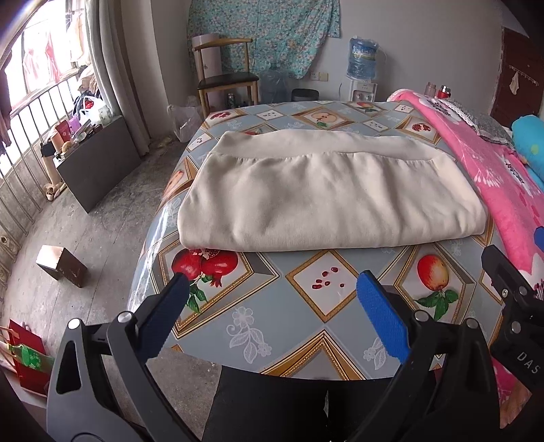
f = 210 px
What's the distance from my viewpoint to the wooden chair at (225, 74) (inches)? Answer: around 50.7 inches
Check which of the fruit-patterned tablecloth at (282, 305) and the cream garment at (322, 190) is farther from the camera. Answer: the cream garment
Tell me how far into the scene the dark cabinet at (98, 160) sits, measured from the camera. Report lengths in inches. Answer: around 36.6 inches
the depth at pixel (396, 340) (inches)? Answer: around 2.4 inches
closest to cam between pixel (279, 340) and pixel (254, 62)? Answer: pixel (279, 340)
